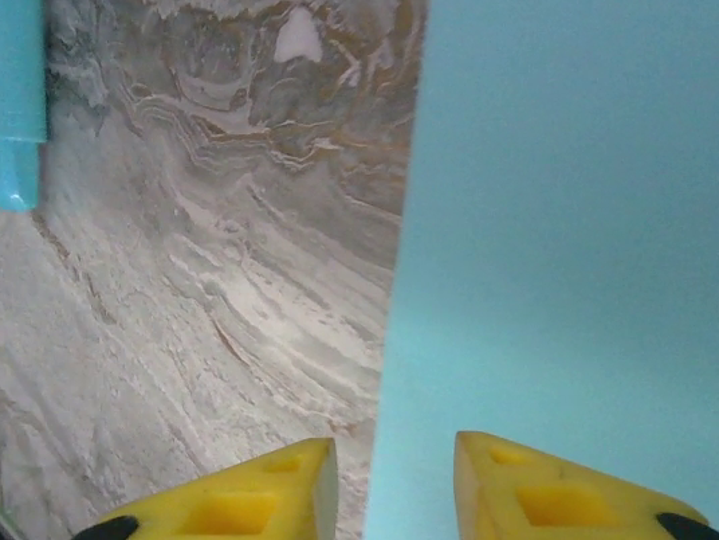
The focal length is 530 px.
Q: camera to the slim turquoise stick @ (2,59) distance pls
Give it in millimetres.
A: 248
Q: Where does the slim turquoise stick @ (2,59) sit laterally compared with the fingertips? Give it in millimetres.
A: left: 186
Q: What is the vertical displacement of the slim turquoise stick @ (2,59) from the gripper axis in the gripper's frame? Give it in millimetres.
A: up: 53
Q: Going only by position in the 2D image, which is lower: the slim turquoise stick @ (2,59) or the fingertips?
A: the fingertips
